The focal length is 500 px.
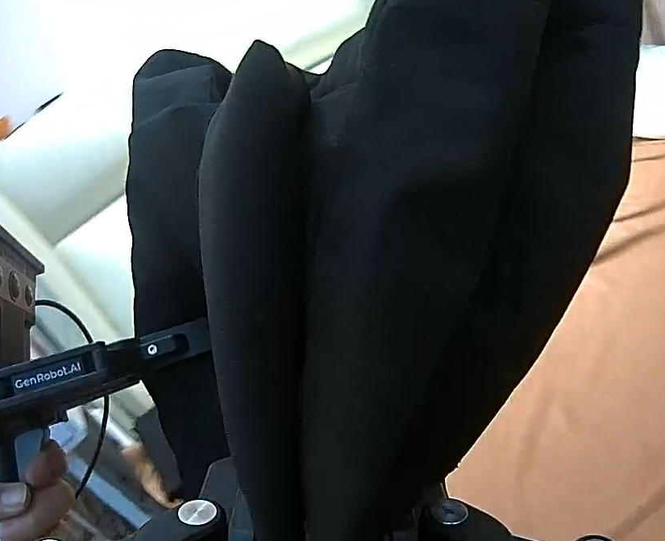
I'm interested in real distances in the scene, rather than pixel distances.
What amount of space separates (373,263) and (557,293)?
36 millimetres

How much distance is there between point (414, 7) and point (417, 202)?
0.031 meters

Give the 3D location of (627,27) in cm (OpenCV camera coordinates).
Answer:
(5.4, -4.5, 7.4)

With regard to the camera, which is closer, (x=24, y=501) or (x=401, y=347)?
(x=401, y=347)

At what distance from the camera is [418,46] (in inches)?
2.82

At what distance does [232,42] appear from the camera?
1207mm

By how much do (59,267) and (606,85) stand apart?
88.0cm

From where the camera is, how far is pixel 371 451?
0.252 feet

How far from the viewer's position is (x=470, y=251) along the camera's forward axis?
0.076 meters

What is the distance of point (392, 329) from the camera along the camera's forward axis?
7.6 centimetres

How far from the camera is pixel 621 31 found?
74mm

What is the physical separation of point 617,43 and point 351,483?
0.296 ft

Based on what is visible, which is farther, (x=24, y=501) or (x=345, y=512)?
(x=24, y=501)

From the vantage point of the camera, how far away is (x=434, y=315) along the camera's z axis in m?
0.076

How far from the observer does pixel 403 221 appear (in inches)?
2.90

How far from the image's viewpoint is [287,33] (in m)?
1.257

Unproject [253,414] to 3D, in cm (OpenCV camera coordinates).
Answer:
(-1.3, 2.4, 8.1)

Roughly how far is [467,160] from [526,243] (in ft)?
0.066

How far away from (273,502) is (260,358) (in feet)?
0.082

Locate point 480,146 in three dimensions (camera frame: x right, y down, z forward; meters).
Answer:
(0.022, -0.019, 0.072)
